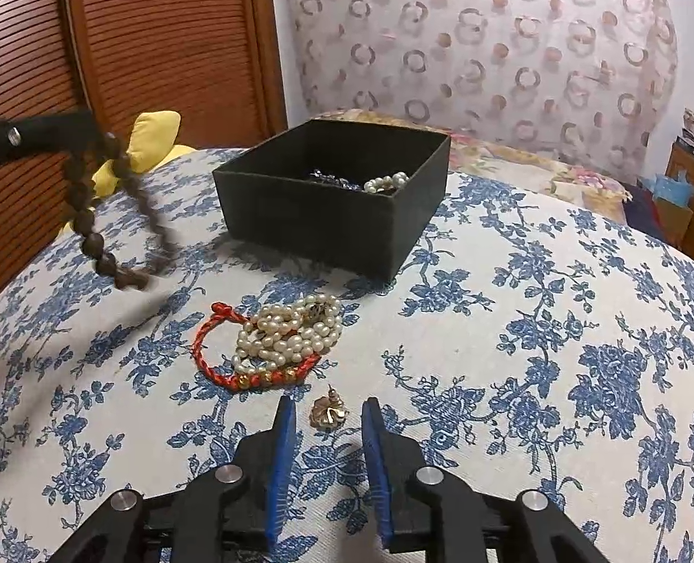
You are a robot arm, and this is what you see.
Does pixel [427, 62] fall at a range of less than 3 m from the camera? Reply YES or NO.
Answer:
YES
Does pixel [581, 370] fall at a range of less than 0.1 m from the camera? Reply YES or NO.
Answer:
NO
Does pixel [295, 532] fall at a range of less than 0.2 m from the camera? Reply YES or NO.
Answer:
YES
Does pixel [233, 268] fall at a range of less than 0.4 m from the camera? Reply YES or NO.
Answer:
YES
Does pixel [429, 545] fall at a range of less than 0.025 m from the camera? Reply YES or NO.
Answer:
NO
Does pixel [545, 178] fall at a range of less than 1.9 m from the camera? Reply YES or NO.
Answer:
YES
